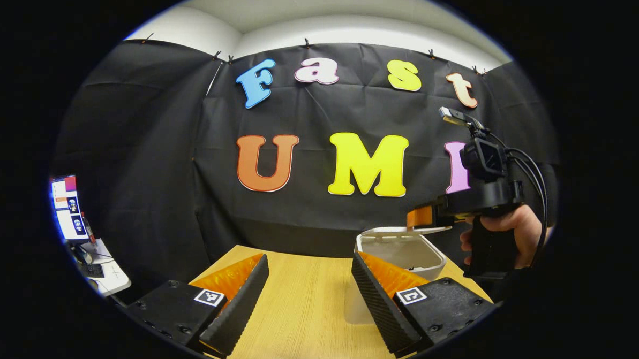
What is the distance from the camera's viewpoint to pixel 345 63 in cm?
60.4

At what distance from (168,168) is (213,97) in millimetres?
453

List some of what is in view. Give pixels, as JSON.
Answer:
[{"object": "bin", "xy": [400, 253]}]

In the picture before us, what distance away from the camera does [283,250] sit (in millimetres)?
671

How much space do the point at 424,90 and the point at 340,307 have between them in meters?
0.99

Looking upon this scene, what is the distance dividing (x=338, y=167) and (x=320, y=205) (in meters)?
0.18

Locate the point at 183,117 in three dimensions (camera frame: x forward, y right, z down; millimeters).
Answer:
(582, -651, -352)

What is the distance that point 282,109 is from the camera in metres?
0.64

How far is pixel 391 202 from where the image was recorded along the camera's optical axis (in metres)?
0.62

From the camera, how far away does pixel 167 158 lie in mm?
540

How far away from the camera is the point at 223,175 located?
0.67 meters

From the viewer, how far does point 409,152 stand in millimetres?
602

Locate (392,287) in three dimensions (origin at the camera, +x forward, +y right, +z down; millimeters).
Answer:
(76, 45, 72)

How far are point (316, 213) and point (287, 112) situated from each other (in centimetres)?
47.6

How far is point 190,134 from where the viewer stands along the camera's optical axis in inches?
25.04
